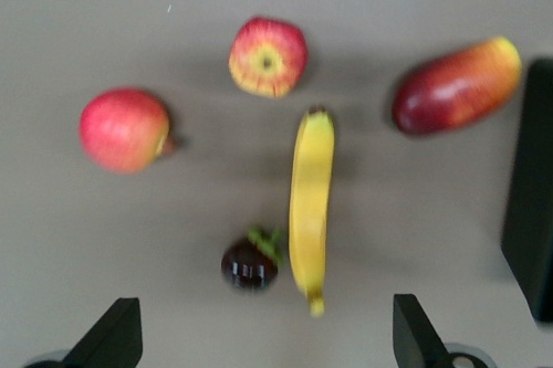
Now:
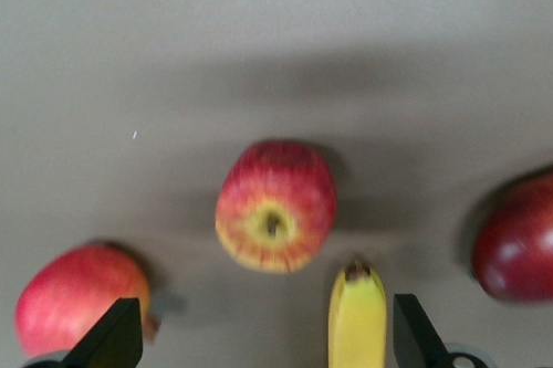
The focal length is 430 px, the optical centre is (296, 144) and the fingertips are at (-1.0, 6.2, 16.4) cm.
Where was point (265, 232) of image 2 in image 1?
[262, 66]
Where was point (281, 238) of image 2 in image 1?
[272, 70]
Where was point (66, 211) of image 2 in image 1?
[112, 63]
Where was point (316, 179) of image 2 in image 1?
[297, 36]
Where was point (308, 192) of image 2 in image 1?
[291, 42]
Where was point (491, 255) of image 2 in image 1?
[403, 105]
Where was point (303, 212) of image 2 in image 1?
[288, 53]
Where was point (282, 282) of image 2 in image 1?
[264, 127]
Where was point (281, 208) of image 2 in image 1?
[273, 50]
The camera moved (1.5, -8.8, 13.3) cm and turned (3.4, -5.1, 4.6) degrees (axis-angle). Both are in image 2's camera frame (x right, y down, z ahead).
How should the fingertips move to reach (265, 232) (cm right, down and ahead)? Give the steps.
In image 1: (262, 66)
Lens distortion: small
Without the rotation = (262, 66) rotated by (-3.4, 5.1, -4.6) degrees = (295, 94)
Shift in y = 94 − 232 = -138 px
Pixels from centre = 94 − 144 = -50 px
Depth = (focal length × move down − pixels from centre × move ahead) / shift = (430 × (-8.8) − (-50) × 13.3) / (-138) = (-3784 − (-665)) / (-138) = -3119 / (-138) = 22.6 cm
Right of the camera = (x − centre x) × depth / focal length = (265 − 296) × 22.6 / 430 = -1.6 cm
Down from the camera = (y − centre y) × depth / focal length = (232 − 144) × 22.6 / 430 = 4.6 cm
From the fingertips = (right, down, depth) − fingertips = (-1.6, 4.6, 22.6) − (-1.0, 6.2, 16.4) = (-0.6, -1.6, 6.2) cm
Between the fingers? no
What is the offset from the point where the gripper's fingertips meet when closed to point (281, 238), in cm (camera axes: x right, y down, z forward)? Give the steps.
In image 1: (272, 70)
Lens distortion: small
Without the rotation = (272, 70) rotated by (-3.4, 5.1, -4.6) degrees = (306, 97)
Shift in y = 97 − 238 = -141 px
Pixels from centre = 97 − 144 = -47 px
Depth = (focal length × move down − pixels from centre × move ahead) / shift = (430 × (-8.8) − (-47) × 13.3) / (-141) = (-3784 − (-625.1)) / (-141) = -3158.9 / (-141) = 22.4 cm
Right of the camera = (x − centre x) × depth / focal length = (281 − 296) × 22.4 / 430 = -0.8 cm
Down from the camera = (y − centre y) × depth / focal length = (238 − 144) × 22.4 / 430 = 4.9 cm
From the fingertips = (right, down, depth) − fingertips = (-0.8, 4.9, 22.4) − (-1.0, 6.2, 16.4) = (0.2, -1.3, 6.0) cm
Between the fingers? no
